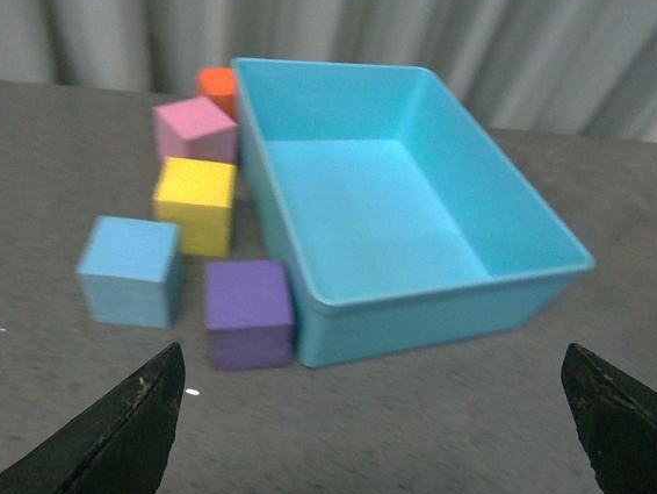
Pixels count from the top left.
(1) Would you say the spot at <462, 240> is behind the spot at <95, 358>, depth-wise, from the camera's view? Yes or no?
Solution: Yes.
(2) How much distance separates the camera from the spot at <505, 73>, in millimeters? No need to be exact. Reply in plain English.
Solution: About 694 millimetres from the camera.
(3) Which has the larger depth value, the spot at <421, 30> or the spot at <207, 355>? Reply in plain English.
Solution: The spot at <421, 30> is further.
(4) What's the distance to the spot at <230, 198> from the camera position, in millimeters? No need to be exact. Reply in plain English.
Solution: 393 millimetres from the camera.
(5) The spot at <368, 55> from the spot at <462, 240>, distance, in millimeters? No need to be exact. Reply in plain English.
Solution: Around 321 millimetres.
